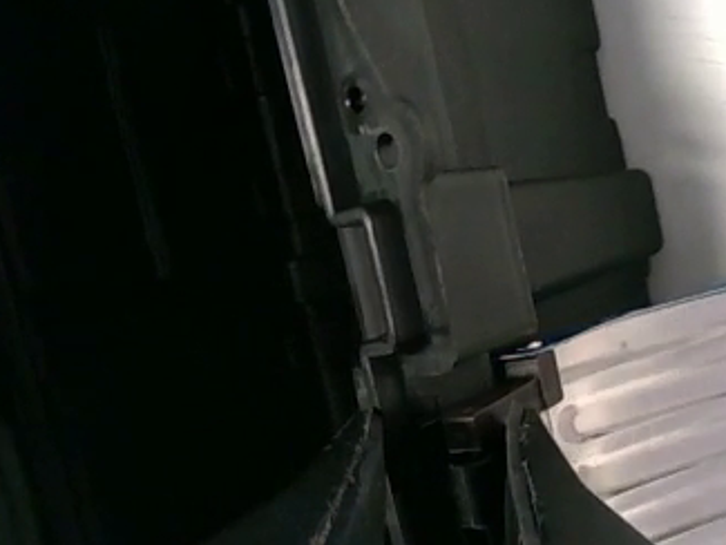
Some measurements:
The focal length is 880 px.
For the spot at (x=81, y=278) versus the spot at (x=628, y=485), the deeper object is the spot at (x=81, y=278).
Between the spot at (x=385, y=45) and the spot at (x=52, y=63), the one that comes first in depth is the spot at (x=385, y=45).
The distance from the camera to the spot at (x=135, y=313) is 9.1in.
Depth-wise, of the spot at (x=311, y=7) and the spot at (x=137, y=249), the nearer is the spot at (x=311, y=7).
